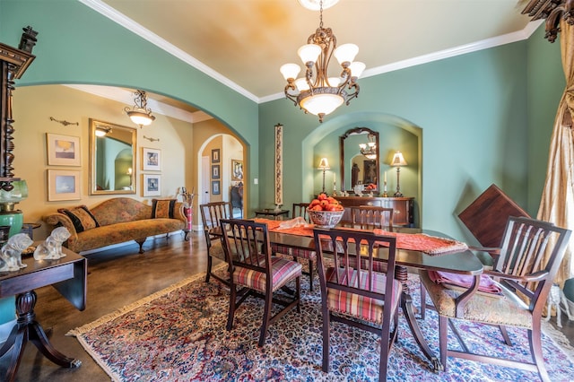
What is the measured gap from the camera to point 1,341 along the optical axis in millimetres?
1644

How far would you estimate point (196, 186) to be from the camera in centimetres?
573

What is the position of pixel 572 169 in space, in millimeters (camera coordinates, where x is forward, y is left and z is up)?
(1912, -2565, 189)

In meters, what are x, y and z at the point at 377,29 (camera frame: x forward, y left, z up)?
(2.56, -1.08, 1.94)

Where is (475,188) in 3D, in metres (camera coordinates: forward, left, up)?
(2.92, -2.58, 0.03)

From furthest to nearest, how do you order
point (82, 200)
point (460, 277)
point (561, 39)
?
point (82, 200) → point (561, 39) → point (460, 277)

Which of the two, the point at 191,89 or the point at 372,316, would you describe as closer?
the point at 372,316

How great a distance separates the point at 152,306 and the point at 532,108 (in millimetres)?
4842

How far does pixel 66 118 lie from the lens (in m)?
3.58

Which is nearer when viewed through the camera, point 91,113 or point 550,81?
point 550,81

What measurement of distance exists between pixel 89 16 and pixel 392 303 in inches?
147

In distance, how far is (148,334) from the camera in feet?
5.80

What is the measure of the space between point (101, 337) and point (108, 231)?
2.23m

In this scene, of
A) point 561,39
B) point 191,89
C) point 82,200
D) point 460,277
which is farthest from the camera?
point 82,200

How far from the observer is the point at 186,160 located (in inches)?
221

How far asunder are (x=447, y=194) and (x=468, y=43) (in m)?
2.01

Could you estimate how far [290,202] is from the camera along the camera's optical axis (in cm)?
438

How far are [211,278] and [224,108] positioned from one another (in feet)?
9.20

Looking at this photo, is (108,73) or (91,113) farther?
(91,113)

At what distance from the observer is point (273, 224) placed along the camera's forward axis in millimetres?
2432

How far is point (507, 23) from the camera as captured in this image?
246cm

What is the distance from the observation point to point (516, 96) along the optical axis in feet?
8.82

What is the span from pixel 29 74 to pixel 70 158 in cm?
236
